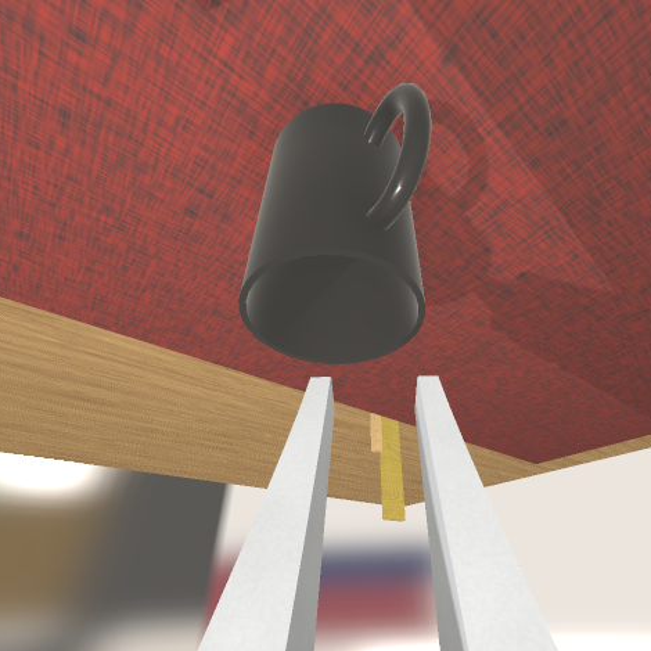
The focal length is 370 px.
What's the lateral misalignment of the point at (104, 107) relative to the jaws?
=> left 14 centimetres
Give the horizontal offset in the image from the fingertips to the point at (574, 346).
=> right 22 centimetres
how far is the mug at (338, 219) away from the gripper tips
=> 7 centimetres
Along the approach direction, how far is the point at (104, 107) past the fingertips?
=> 14 centimetres
